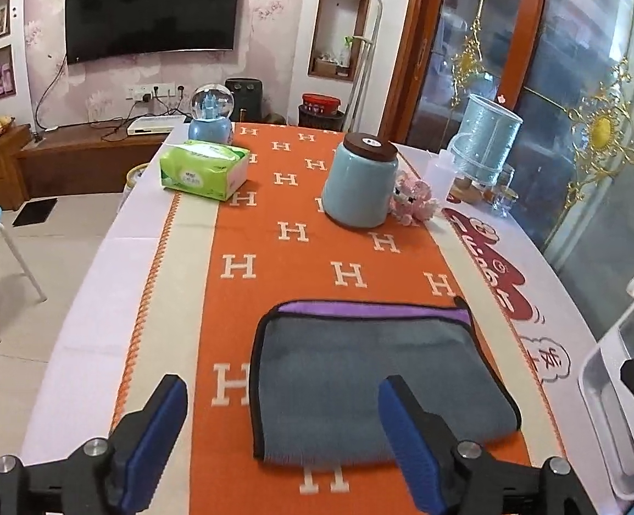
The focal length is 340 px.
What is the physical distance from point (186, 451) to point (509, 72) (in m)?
1.109

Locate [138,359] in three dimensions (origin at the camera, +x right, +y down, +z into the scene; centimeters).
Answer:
(-18.4, 10.3, 30.3)

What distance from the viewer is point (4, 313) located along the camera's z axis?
1022mm

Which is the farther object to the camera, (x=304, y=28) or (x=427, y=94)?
(x=304, y=28)

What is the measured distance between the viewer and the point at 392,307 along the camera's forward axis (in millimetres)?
429

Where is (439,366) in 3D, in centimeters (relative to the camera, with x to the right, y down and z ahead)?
(14.5, 12.2, 36.1)

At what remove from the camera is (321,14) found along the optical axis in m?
1.657

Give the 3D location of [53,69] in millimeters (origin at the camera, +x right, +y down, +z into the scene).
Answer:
(-1670, -1338, 1473)

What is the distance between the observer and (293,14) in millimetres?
1646

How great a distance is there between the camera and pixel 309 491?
241mm

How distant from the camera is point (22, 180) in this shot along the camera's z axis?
154.9 centimetres

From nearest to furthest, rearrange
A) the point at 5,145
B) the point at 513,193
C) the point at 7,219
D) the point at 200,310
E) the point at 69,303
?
the point at 200,310 < the point at 513,193 < the point at 69,303 < the point at 5,145 < the point at 7,219

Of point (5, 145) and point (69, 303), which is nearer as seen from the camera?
point (69, 303)

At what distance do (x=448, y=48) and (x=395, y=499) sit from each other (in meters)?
1.508

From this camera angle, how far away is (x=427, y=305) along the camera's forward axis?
0.448 m

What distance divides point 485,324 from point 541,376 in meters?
0.122

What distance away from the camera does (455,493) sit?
0.193ft

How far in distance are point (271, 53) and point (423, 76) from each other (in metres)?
0.962

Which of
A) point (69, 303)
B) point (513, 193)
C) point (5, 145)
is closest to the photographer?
point (513, 193)

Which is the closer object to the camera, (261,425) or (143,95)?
(261,425)

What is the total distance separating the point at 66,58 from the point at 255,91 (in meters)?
1.291

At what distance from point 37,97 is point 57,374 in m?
2.444

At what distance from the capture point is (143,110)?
6.114 ft
